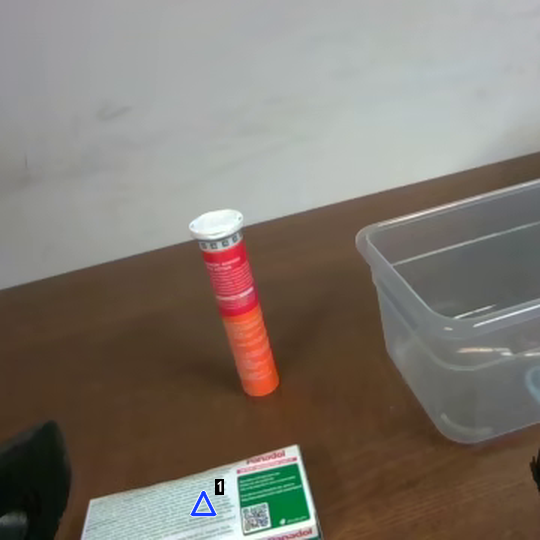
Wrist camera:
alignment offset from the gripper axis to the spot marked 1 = Left 54 millimeters, down 147 millimeters.
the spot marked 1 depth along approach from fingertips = 102 millimeters.
